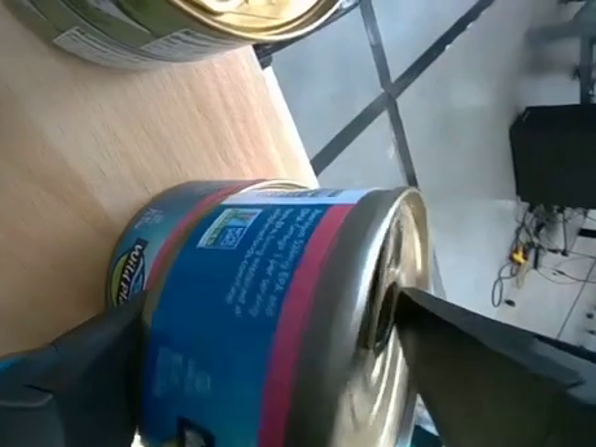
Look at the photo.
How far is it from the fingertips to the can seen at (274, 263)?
roughly 2.5 cm
